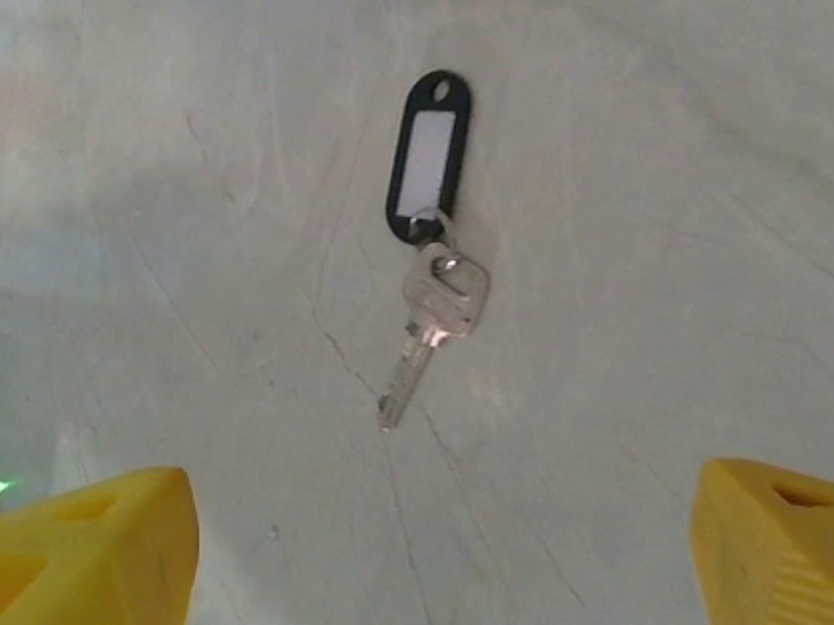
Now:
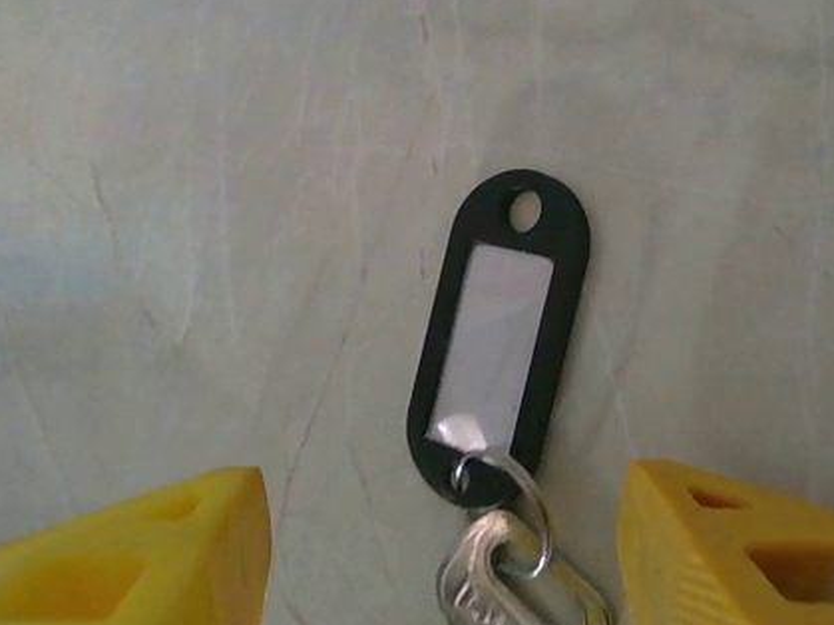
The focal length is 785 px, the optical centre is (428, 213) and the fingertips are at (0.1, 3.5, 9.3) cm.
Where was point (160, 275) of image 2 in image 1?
[236, 169]
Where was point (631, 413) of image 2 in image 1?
[494, 181]
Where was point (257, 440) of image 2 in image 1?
[303, 247]
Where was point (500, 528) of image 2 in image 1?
[434, 251]
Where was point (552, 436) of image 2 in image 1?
[457, 199]
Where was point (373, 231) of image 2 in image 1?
[363, 118]
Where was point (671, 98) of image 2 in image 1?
[509, 25]
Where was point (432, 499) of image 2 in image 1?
[401, 247]
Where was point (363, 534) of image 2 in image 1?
[365, 281]
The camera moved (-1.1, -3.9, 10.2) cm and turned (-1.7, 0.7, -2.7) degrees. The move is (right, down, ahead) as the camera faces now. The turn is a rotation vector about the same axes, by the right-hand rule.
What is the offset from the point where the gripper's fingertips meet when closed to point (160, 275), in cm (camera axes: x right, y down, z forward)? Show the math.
In image 1: (236, 169)
Lens distortion: small
Corrected for the turn = (236, 169) rotated by (1.7, -0.7, 2.7) degrees = (228, 136)
Shift in y = 136 − 275 = -139 px
Pixels from centre = 136 − 213 = -77 px
Depth = (focal length × move down − pixels from centre × move ahead) / shift = (785 × (-3.9) − (-77) × 10.2) / (-139) = (-3061.5 − (-785.4)) / (-139) = -2276.1 / (-139) = 16.4 cm
Right of the camera = (x − centre x) × depth / focal length = (160 − 428) × 16.4 / 785 = -5.6 cm
Down from the camera = (y − centre y) × depth / focal length = (275 − 213) × 16.4 / 785 = 1.3 cm
Offset = (right, down, depth) − fingertips = (-5.6, 1.3, 16.4) − (0.1, 3.5, 9.3) = (-5.7, -2.2, 7.1) cm
Would closing now pinch that exact spot? no
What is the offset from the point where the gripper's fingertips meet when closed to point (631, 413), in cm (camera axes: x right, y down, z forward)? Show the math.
In image 1: (494, 181)
Lens distortion: small
Corrected for the turn = (494, 181) rotated by (1.7, -0.7, 2.7) degrees = (486, 161)
Shift in y = 161 − 413 = -252 px
Pixels from centre = 161 − 213 = -52 px
Depth = (focal length × move down − pixels from centre × move ahead) / shift = (785 × (-3.9) − (-52) × 10.2) / (-252) = (-3061.5 − (-530.4)) / (-252) = -2531.1 / (-252) = 10.0 cm
Right of the camera = (x − centre x) × depth / focal length = (631 − 428) × 10.0 / 785 = 2.6 cm
Down from the camera = (y − centre y) × depth / focal length = (413 − 213) × 10.0 / 785 = 2.5 cm
Offset = (right, down, depth) − fingertips = (2.6, 2.5, 10.0) − (0.1, 3.5, 9.3) = (2.5, -1.0, 0.7) cm
Would closing now pinch that exact spot? maybe
